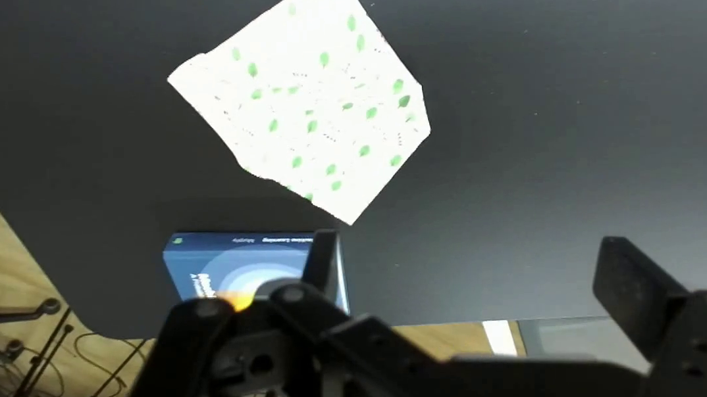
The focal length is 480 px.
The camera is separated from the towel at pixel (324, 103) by 56 centimeters.
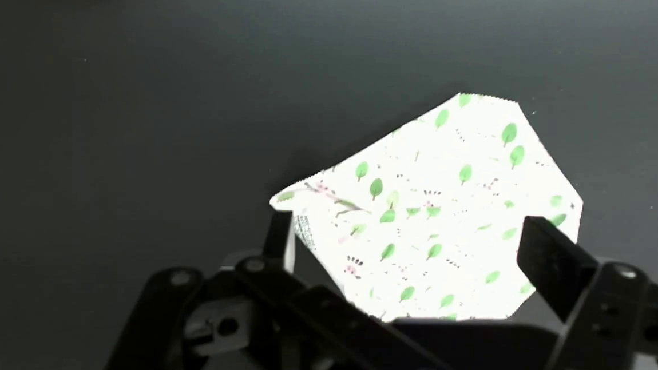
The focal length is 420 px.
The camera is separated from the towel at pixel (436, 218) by 40 centimeters.
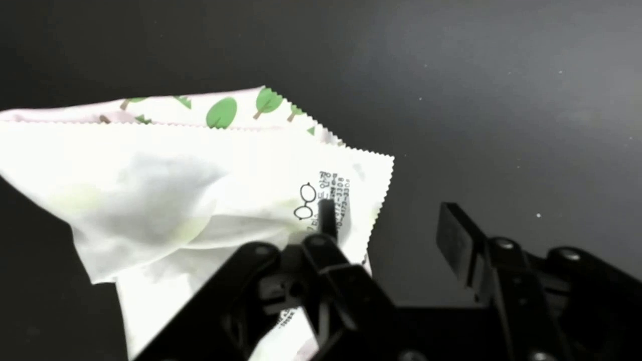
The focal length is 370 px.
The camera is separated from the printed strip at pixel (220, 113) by 19 centimeters.
